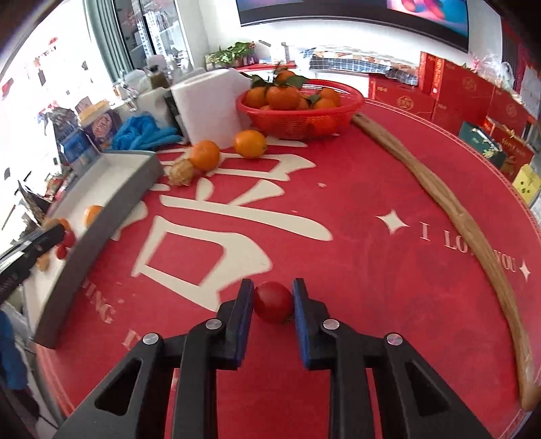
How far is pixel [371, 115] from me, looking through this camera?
Its depth is about 27.6cm.

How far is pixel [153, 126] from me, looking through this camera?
Its depth is about 26.1cm.

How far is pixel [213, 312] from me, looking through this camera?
Its depth is about 13.1cm.

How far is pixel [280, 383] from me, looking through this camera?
Its depth is about 9.9cm.

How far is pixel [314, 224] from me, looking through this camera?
Its depth is about 16.3cm.

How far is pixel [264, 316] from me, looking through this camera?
Its depth is about 11.0cm.

